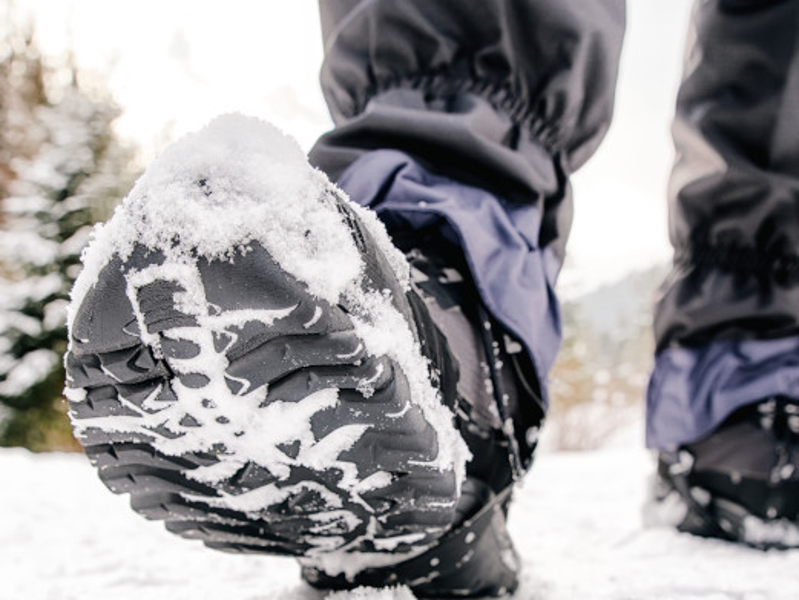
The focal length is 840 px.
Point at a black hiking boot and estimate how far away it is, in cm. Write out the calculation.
Pixel: (278, 375)
Edges: (131, 195), (462, 596)
Span in the image = √((462 − 131)² + (596 − 195)²) = 520 px
True span ≈ 15.8 cm
Distance = focal length × true span ÷ span in the image = 840 × 15.8 ÷ 520 = 25.5 cm
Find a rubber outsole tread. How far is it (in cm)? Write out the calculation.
Pixel: (263, 375)
Edges: (75, 323), (453, 516)
Span in the image = √((453 − 75)² + (516 − 323)²) = 424 px
True span ≈ 13.1 cm
Distance = focal length × true span ÷ span in the image = 840 × 13.1 ÷ 424 = 26.0 cm
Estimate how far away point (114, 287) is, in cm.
23.8
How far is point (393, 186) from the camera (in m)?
0.361
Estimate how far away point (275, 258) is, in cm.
23.2
